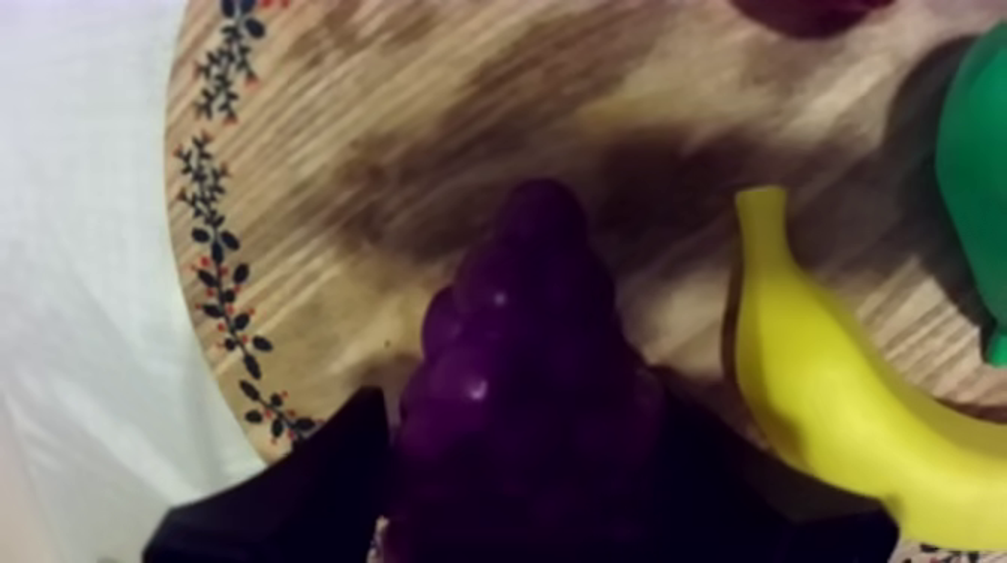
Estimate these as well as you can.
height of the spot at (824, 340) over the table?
~30mm
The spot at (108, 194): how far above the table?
~0mm
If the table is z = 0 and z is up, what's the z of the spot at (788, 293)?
~23mm
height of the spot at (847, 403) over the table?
~38mm
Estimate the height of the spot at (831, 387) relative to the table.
~36mm
